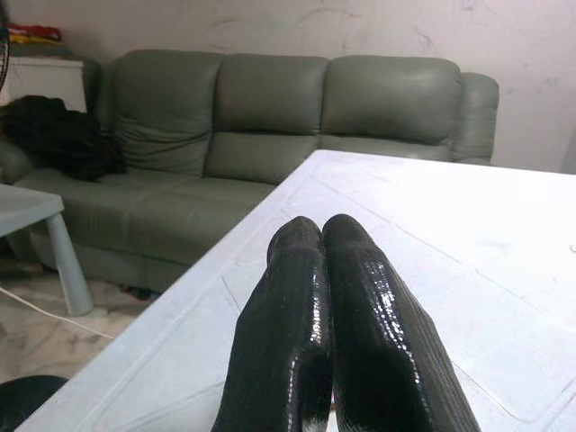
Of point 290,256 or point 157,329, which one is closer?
point 290,256

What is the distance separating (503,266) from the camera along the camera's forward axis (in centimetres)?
33.0

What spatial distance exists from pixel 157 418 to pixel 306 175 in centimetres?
46.2

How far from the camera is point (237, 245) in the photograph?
0.342 metres

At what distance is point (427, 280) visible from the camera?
0.301 m

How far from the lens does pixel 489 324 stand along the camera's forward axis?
9.76 inches

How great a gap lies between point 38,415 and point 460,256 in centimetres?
33.4

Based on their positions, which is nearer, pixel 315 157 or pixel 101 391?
pixel 101 391

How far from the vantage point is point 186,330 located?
0.226m

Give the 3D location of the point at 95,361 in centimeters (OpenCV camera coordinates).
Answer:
(-10.5, 8.2, 19.9)

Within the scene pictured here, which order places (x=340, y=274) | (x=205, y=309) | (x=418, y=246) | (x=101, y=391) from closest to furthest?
(x=340, y=274) < (x=101, y=391) < (x=205, y=309) < (x=418, y=246)

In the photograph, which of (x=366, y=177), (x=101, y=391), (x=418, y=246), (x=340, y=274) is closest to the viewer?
(x=340, y=274)

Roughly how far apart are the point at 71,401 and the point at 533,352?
25.9 cm

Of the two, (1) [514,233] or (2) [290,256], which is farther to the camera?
(1) [514,233]

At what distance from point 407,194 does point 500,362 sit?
0.332 metres

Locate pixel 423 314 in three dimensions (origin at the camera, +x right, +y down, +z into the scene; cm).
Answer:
(2.4, 1.8, 6.5)

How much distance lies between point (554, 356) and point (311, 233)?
0.722 feet

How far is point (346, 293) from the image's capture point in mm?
66

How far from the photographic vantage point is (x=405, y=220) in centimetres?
42.6

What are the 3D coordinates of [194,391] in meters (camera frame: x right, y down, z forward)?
(-0.047, 0.091, 0.183)

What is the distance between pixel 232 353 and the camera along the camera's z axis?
0.063 metres

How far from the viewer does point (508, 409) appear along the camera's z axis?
0.181 meters

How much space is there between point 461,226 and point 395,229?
0.084 meters
